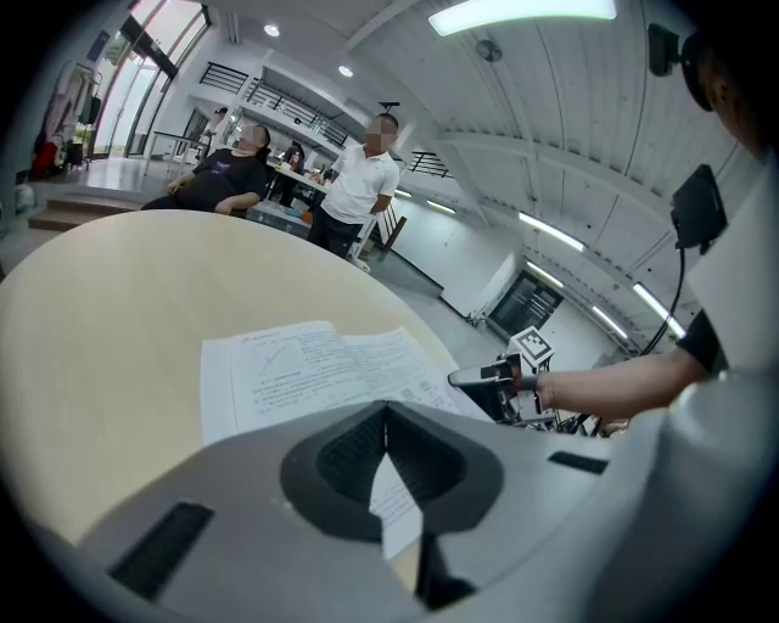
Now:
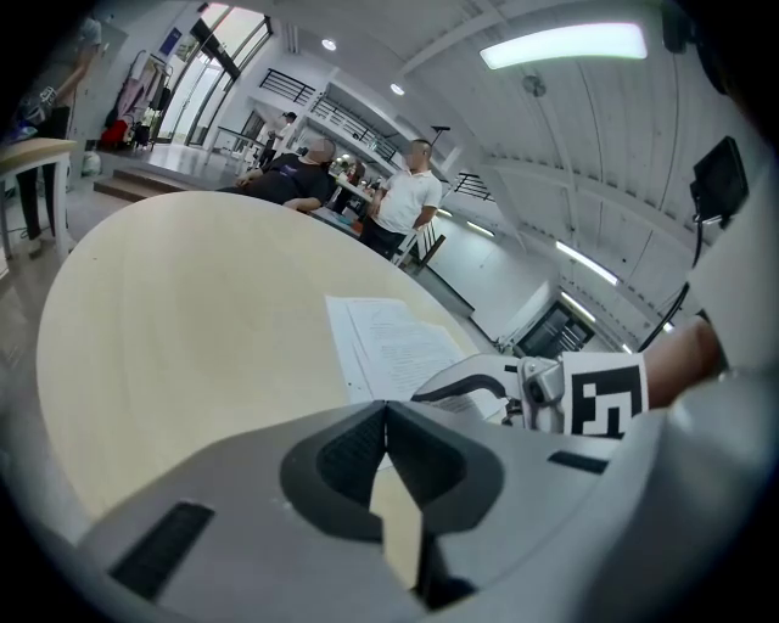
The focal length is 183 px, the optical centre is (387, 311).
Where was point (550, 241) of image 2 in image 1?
[513, 213]
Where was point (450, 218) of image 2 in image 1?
[410, 198]
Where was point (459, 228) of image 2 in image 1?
[419, 207]
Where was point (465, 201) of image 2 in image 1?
[423, 180]
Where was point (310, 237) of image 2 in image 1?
[222, 245]
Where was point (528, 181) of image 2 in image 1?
[486, 154]
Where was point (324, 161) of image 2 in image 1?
[258, 150]
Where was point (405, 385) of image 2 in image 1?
hidden
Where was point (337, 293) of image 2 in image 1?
[233, 327]
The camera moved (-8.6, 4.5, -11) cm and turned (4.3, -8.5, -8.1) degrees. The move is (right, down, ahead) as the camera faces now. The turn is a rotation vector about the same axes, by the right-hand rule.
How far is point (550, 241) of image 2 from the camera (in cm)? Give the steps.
Same point in image 1: (513, 213)
Lens distortion: too large to triangulate
Depth by eye ≈ 298.0 cm
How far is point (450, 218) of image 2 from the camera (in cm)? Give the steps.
Same point in image 1: (410, 198)
Lens distortion: too large to triangulate
Depth by eye ≈ 604.6 cm
